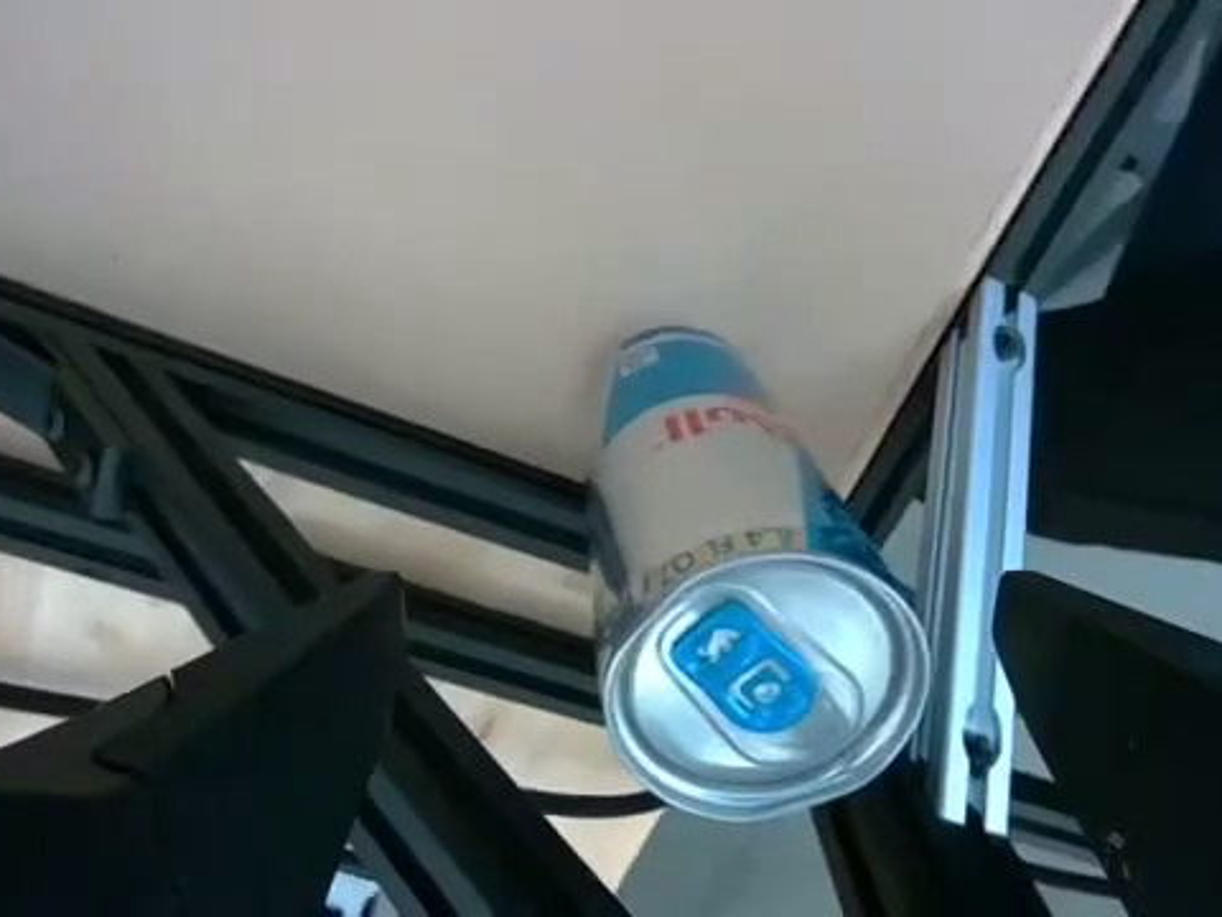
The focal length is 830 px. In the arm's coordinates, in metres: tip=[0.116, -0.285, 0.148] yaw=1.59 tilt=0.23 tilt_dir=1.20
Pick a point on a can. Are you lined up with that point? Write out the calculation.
Can: pixel (734, 599)
Where the gripper would land: (555, 323)
Offset right in the image ≈ 0.015 m
Offset up in the image ≈ -0.019 m
Image right, in the arm's axes = (cos(yaw), sin(yaw)) = (cos(1.59), sin(1.59)) = (-0.019, 1.000)
Image up, in the arm's axes = (-sin(yaw), cos(yaw)) = (-1.000, -0.019)
Move = offset right × image right + offset up × image up = 0.015 × (-0.019, 1.000) + (-0.019) × (-1.000, -0.019) = (0.019, 0.015) m
Goal = tip + move = (0.116, -0.285) + (0.019, 0.015) = (0.135, -0.270) m
Length of the move = √(0.019² + 0.015²) = 0.024 m
Lined up (within 0.02 m)? 0.024 ≥ 0.02, so no
